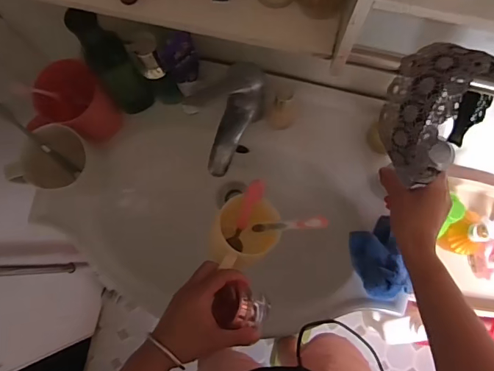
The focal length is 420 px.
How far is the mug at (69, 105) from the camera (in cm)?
60.6
